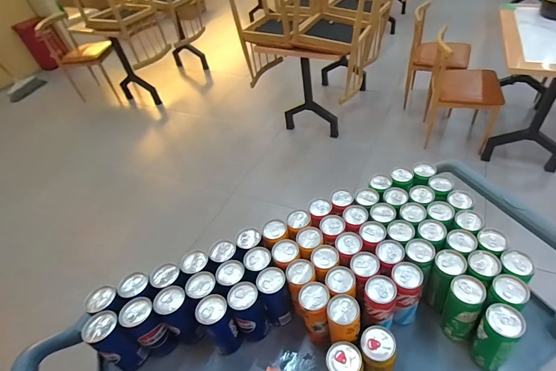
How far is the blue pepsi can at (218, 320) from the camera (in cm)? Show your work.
Endpoints: (206, 296), (229, 354)
Real size ≈ 11.9 cm
Apparent size = √((229 - 206)² + (354 - 296)²) = 62 px
Focal length ≈ 310 px
Distance = focal length × real size / apparent size = 310 × 11.9 / 62 = 59.5 cm
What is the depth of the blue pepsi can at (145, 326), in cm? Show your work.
Endpoints: (128, 301), (160, 356)
Real size ≈ 12.2 cm
Apparent size = √((160 - 128)² + (356 - 301)²) = 64 px
Distance = focal length × real size / apparent size = 310 × 12.2 / 64 = 59.1 cm
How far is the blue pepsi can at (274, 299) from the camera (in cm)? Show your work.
Endpoints: (267, 267), (280, 325)
Real size ≈ 11.8 cm
Apparent size = √((280 - 267)² + (325 - 267)²) = 59 px
Distance = focal length × real size / apparent size = 310 × 11.8 / 59 = 62.0 cm
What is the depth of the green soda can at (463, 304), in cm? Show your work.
Endpoints: (472, 276), (452, 340)
Real size ≈ 12.2 cm
Apparent size = √((472 - 452)² + (340 - 276)²) = 67 px
Distance = focal length × real size / apparent size = 310 × 12.2 / 67 = 56.4 cm
